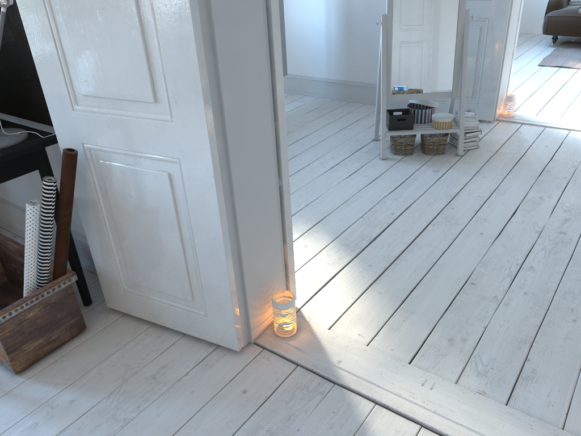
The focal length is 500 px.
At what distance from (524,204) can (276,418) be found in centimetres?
192

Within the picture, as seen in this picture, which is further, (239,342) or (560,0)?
(560,0)

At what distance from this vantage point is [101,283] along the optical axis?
208cm

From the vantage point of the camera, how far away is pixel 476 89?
12.8 feet

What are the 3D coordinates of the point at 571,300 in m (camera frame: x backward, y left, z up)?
(-2.05, -1.14, -0.30)

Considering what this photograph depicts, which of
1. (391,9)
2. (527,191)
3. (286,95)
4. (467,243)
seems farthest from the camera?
(286,95)

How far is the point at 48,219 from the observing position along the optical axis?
1753 millimetres

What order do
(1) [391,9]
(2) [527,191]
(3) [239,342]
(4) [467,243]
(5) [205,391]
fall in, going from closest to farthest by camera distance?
(5) [205,391] < (3) [239,342] < (4) [467,243] < (2) [527,191] < (1) [391,9]

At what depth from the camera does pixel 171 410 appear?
167 cm

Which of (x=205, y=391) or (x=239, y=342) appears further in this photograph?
(x=239, y=342)

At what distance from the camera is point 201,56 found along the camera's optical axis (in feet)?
4.45

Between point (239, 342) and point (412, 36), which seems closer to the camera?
point (239, 342)

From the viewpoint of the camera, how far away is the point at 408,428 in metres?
1.56

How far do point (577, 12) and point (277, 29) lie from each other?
5.22m

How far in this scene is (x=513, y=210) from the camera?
2.73 m

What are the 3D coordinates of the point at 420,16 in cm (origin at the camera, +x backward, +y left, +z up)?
(-317, -82, 133)

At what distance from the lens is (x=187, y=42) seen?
1.33 m

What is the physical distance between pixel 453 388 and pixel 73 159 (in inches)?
58.5

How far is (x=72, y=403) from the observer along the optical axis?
1.72m

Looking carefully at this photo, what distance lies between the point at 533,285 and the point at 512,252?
260 millimetres

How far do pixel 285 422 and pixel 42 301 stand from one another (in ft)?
3.26

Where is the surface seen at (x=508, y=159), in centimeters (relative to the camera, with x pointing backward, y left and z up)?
(-332, -144, 45)

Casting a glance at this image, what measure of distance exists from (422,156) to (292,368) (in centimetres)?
211
